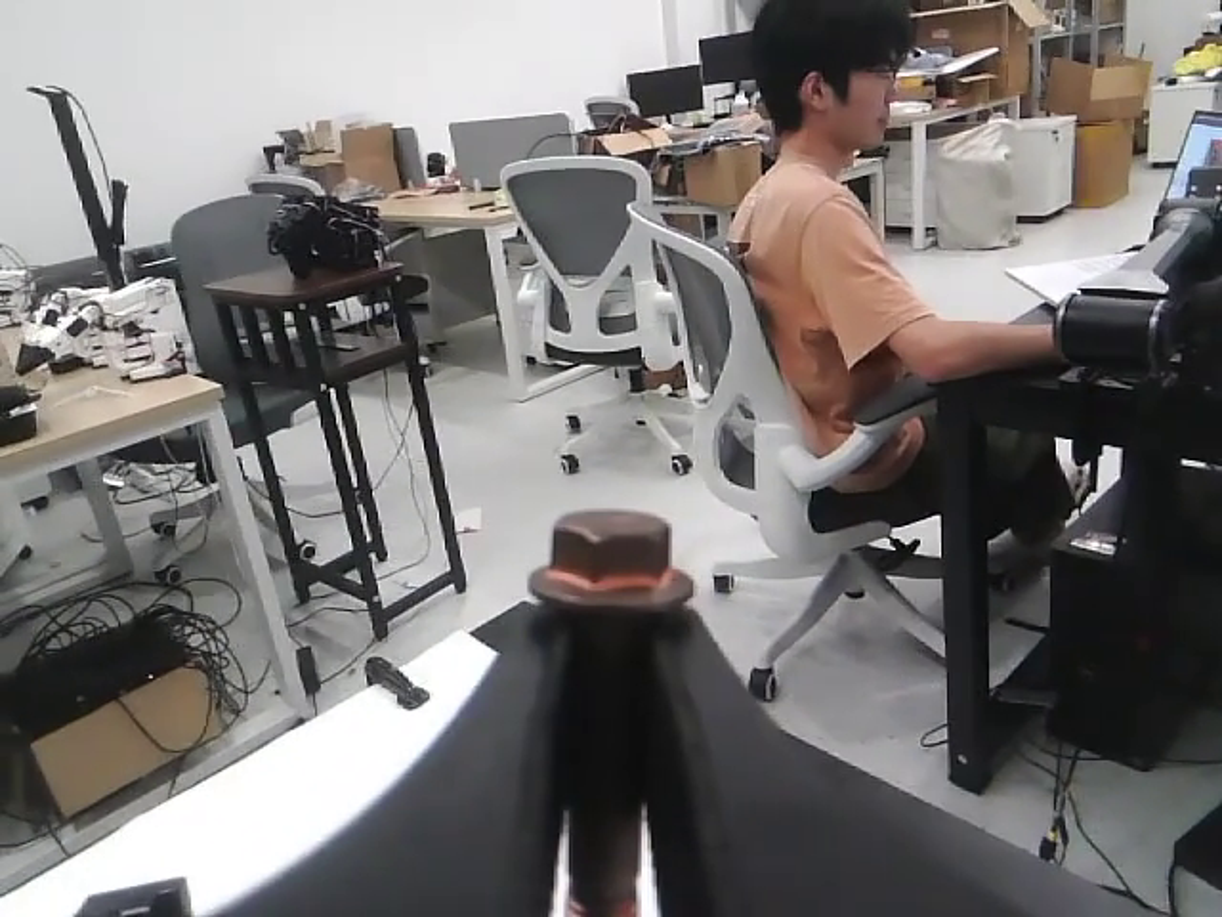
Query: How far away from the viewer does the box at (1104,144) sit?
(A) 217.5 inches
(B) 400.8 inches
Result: (A) 217.5 inches
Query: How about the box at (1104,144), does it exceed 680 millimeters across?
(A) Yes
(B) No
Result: (B) No
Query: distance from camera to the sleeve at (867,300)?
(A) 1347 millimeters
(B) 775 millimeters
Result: (A) 1347 millimeters
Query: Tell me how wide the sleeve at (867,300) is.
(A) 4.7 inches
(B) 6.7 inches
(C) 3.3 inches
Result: (A) 4.7 inches
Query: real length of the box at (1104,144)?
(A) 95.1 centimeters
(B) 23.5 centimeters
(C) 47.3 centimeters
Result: (C) 47.3 centimeters
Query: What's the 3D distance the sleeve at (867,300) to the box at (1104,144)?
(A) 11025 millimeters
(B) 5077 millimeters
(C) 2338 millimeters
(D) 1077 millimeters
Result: (B) 5077 millimeters
